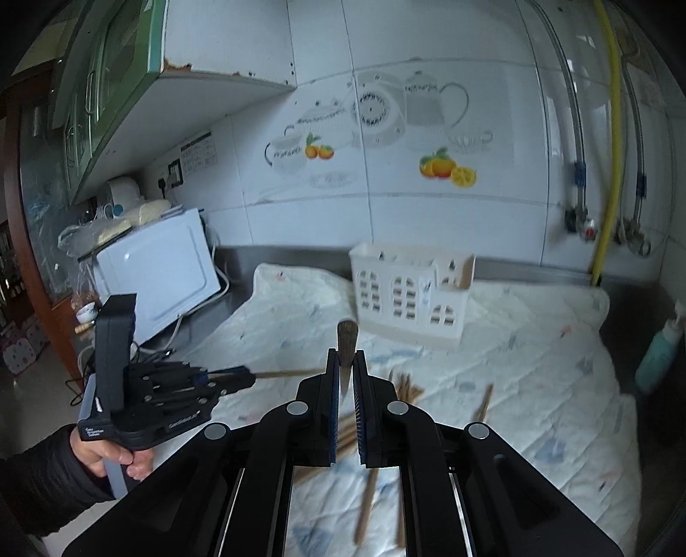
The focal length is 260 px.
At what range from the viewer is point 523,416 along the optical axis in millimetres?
251

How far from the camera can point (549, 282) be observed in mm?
359

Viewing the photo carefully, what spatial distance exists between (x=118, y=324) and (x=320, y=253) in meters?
0.453

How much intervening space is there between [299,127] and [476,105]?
0.340 metres

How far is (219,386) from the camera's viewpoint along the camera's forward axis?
0.212 m

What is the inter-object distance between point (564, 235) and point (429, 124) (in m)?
0.303

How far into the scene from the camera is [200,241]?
1.995ft

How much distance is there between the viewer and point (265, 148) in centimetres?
51.0

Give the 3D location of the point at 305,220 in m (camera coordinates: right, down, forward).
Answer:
(-0.079, -0.155, 0.560)

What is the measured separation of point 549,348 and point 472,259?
0.217 metres

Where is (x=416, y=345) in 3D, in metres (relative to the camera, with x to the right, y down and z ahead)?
(0.122, 0.088, 0.418)

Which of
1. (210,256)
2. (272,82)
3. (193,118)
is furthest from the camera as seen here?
(210,256)

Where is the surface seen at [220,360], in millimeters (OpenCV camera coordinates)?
(-220, 124, 432)

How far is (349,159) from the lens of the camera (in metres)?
0.451

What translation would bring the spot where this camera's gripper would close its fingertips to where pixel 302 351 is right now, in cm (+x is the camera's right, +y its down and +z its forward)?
(-6.8, 6.4, 30.8)

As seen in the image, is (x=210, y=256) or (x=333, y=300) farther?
(x=210, y=256)

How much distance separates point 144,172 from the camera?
2.478ft

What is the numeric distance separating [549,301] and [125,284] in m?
0.844

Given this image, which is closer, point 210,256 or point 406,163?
point 406,163

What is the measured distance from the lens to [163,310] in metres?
0.533

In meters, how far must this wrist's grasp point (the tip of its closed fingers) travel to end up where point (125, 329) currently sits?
0.150

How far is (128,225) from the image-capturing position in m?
0.480

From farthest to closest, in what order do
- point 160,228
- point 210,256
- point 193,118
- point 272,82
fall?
1. point 210,256
2. point 160,228
3. point 193,118
4. point 272,82

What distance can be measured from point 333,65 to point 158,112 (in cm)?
33.3

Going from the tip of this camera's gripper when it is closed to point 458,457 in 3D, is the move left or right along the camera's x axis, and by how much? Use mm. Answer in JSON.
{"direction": "right", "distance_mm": 34}

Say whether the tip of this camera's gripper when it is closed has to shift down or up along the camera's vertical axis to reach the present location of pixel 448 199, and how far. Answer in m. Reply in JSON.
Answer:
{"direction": "up", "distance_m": 0.195}
